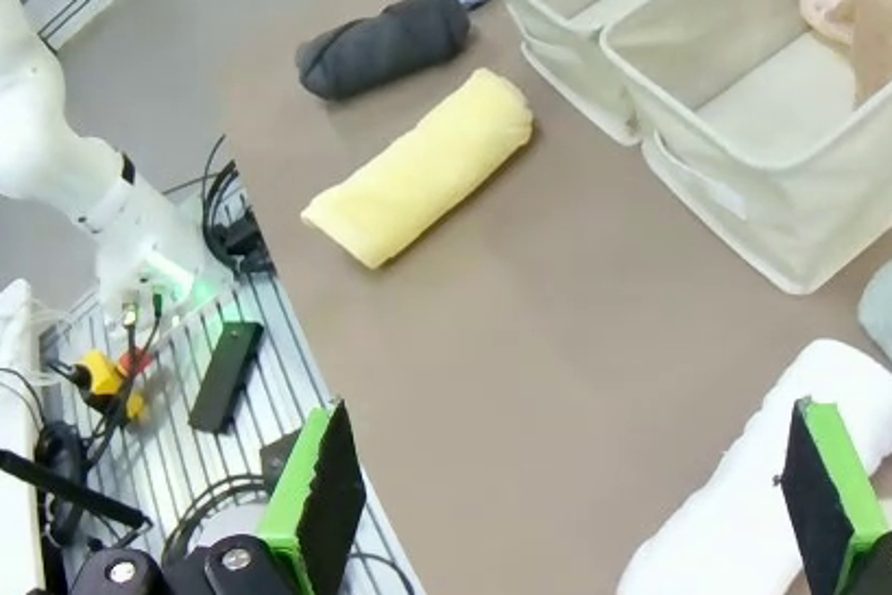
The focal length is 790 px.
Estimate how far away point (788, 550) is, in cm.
41.2
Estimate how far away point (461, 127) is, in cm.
72.0
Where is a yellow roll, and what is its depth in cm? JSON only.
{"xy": [387, 205], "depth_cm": 70.0}
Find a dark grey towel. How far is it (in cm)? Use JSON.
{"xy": [419, 31], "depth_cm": 85.9}
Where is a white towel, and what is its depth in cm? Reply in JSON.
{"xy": [720, 561], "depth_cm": 41.5}
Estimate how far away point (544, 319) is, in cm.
64.3
